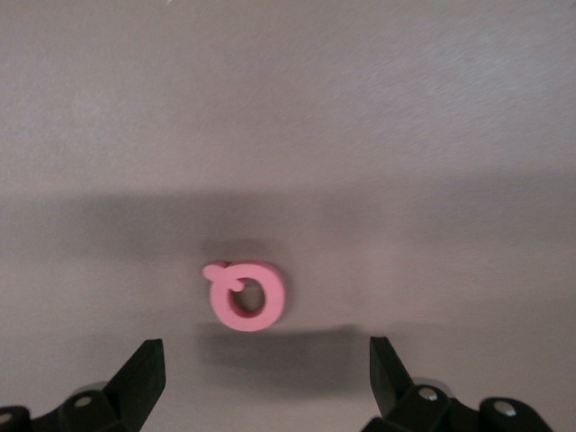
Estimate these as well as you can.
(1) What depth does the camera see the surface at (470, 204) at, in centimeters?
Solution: 15.0 centimeters
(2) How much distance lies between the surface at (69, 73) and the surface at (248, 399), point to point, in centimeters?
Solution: 17.2 centimeters
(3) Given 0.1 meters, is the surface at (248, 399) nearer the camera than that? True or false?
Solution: false
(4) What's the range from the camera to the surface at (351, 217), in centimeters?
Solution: 15.3 centimeters
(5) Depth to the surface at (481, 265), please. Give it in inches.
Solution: 6.1 inches
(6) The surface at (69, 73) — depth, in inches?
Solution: 5.9 inches
